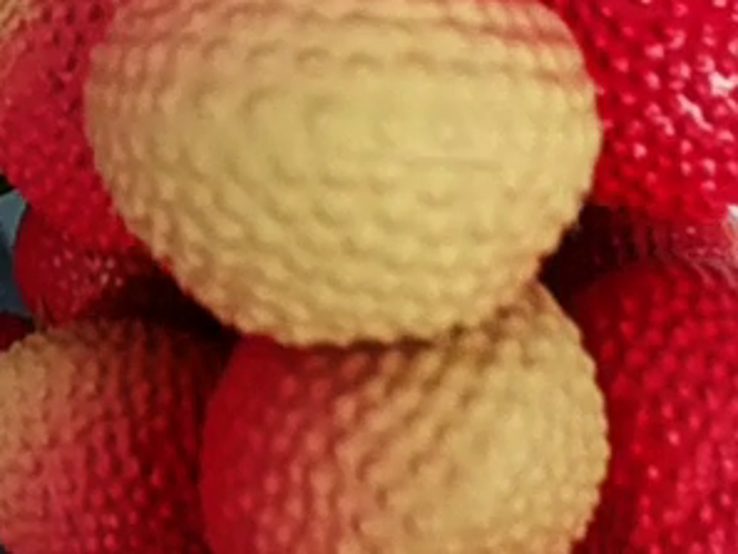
> Which is closest to the camera between the point at <667, 281> and the point at <570, 443>? Tell me briefly.
The point at <570, 443> is nearer the lens.
> What's the length of the vector from the point at <654, 239> to the point at <68, 113>? Answer in cm. Tell me briefly.
Around 6.2 centimeters.
> Compare the depth of the point at <555, 505> and the point at <654, 239>. Which is farther? Tell me briefly.
Looks like the point at <654, 239>.
> what depth is the point at <152, 50> at
Answer in cm. Tell me briefly.
The camera is 5.2 centimeters from the point at <152, 50>.
> What's the distance from my viewpoint to the point at <68, 113>? Answer in cm. Tell me briefly.
Approximately 7.8 centimeters.
> Please tell me the depth of the point at <711, 38> as seen from the camera. Answer in cm. Tell me briefly.
About 7.1 centimeters.
> What's the spatial distance between the point at <555, 505> and the point at <711, 38>? Answer in cm. Tell me briefly.
The distance is about 4.3 centimeters.
> Determine the distance from the point at <667, 281> to the point at <570, 443>. Answer in cm. Tell me briefly.
It's about 2.8 centimeters.
